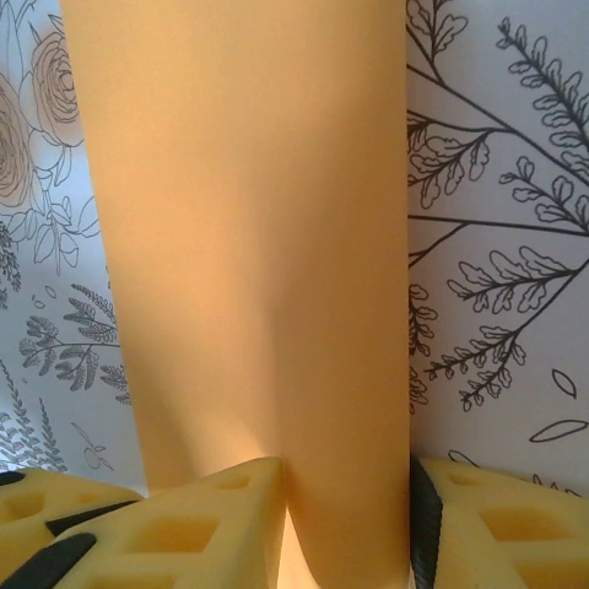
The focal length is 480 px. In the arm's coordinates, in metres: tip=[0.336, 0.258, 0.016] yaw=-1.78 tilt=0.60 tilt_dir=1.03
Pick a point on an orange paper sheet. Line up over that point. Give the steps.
Orange paper sheet: pixel (244, 122)
Spot straight below the gripper: (350, 476)
Gap right in the picture ≈ -0.016 m
Gap up in the picture ≈ 0.066 m
Picture right, in the arm's axes = (cos(yaw), sin(yaw)) = (cos(-1.78), sin(-1.78)) = (-0.208, -0.978)
Picture up, in the arm's axes = (-sin(yaw), cos(yaw)) = (0.978, -0.208)
Move = gap right * picture right + gap up * picture up = -0.016 * (-0.208, -0.978) + 0.066 * (0.978, -0.208) = (0.068, 0.002) m
Goal = tip + move = (0.336, 0.258) + (0.068, 0.002) = (0.404, 0.260) m
Length of the move = sqrt(0.068^2 + 0.002^2) = 0.068 m
Lined up before moving (within 0.02 m)? 0.068 >= 0.02, so no
